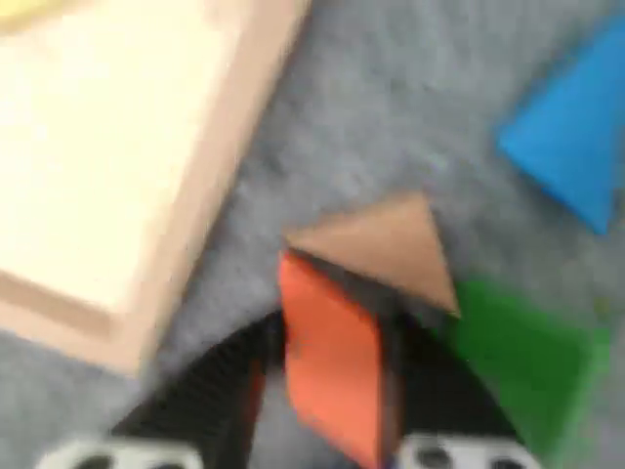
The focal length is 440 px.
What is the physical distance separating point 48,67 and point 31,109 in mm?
10

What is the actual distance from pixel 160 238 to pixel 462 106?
0.240 ft

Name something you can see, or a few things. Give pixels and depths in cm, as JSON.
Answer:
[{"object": "blue triangle", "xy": [577, 148], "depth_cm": 9.0}, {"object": "brown triangle", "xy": [386, 245], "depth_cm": 10.2}]

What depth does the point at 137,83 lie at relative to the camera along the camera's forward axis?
9.3 cm

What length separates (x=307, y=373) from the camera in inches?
4.83

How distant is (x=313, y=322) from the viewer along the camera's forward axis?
0.114m

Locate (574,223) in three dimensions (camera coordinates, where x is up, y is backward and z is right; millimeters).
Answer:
(1, -107, 64)

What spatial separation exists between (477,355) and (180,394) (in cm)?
6.6

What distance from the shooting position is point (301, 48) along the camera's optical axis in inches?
3.61

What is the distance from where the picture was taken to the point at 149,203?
0.342 feet

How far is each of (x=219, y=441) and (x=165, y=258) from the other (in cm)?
4.4

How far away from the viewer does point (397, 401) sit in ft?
0.281

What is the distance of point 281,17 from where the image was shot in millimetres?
88

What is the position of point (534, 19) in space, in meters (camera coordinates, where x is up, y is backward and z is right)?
(0.041, -0.087, 0.045)

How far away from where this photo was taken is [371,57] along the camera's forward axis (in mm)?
92

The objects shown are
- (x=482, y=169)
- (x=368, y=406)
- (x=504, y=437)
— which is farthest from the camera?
(x=368, y=406)

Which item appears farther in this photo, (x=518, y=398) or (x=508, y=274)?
(x=508, y=274)

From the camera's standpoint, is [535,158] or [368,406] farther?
[368,406]
